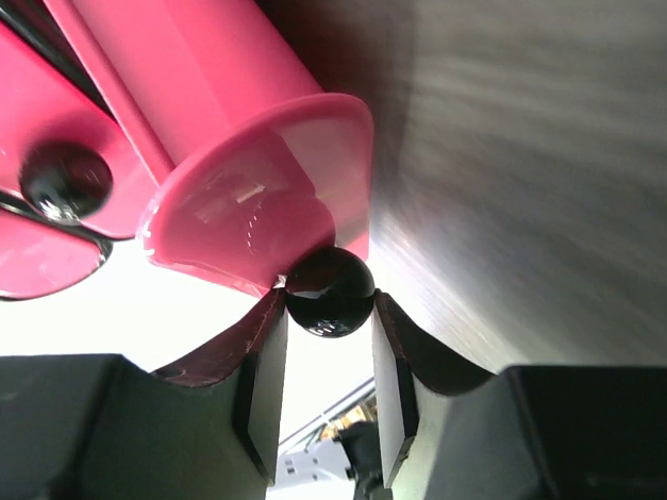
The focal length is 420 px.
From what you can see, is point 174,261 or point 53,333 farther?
point 53,333

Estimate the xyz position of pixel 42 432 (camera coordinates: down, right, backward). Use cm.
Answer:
(1.4, -2.2, -3.2)

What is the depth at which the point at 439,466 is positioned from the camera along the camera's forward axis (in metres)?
0.06

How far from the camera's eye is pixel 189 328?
65.8cm

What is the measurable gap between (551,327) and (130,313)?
2.074ft

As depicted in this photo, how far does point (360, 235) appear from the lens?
150mm

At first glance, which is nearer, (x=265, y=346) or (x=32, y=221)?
(x=265, y=346)

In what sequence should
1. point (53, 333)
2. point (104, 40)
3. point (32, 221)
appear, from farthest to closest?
point (53, 333) → point (32, 221) → point (104, 40)

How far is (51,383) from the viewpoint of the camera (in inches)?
1.33

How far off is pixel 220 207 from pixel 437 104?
0.06 m

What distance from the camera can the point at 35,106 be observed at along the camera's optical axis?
139 mm

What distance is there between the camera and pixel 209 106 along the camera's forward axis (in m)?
0.10

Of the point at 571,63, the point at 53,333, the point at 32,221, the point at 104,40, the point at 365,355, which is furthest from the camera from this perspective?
the point at 365,355

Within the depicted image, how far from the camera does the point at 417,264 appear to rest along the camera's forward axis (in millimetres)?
158

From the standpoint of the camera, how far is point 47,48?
0.13 metres

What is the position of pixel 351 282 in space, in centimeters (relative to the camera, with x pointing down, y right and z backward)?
(1.0, 0.6, -12.9)

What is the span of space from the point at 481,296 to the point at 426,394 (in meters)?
0.05

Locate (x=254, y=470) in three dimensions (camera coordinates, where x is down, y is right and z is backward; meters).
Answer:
(0.049, -0.018, -0.092)

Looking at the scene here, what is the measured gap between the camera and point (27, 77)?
0.13m

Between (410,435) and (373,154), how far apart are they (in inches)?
3.02

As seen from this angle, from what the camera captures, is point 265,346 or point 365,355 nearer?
point 265,346

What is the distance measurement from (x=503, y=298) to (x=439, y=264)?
1.49 inches

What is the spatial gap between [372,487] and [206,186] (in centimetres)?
46.9
